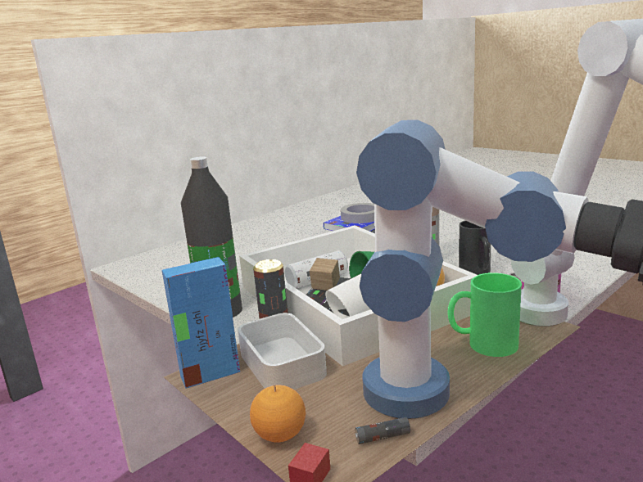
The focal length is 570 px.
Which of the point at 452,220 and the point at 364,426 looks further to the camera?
the point at 452,220

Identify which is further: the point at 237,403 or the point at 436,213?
the point at 436,213

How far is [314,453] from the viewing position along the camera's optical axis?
68.0 centimetres

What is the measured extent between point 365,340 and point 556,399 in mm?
1156

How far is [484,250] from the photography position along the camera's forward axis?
115.7 cm

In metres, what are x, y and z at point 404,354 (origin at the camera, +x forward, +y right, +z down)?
(0.769, 0.112, 0.154)

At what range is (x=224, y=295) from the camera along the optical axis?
86.9cm

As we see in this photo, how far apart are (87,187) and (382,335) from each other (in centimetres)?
91.8

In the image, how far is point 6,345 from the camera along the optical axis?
6.391 feet

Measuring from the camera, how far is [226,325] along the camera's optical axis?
88.5cm

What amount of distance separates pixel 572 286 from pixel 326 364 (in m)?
0.544

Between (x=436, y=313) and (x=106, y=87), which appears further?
(x=106, y=87)

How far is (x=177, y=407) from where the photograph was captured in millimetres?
1687

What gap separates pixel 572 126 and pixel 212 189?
23.95 inches

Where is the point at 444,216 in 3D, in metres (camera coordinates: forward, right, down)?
(1.620, 0.351, -0.070)

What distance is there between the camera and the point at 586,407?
175.2 centimetres

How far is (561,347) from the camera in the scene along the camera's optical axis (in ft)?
6.854

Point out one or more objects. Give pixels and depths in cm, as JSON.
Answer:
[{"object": "bottle", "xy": [210, 225], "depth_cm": 103.5}, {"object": "mug", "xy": [491, 313], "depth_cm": 88.6}, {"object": "cube", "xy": [324, 273], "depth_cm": 111.2}]
